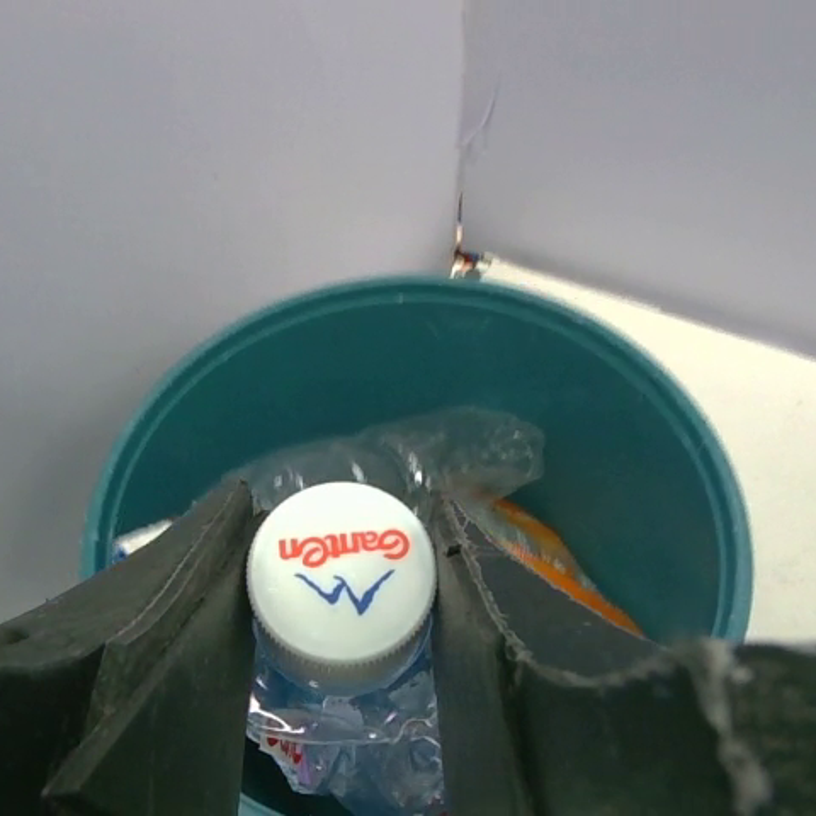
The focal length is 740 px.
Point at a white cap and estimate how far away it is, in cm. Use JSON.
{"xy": [342, 556], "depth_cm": 11.6}
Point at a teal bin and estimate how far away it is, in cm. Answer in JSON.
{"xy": [378, 349], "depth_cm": 37.0}
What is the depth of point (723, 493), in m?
0.272
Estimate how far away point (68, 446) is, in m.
0.377
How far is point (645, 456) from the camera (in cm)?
32.3
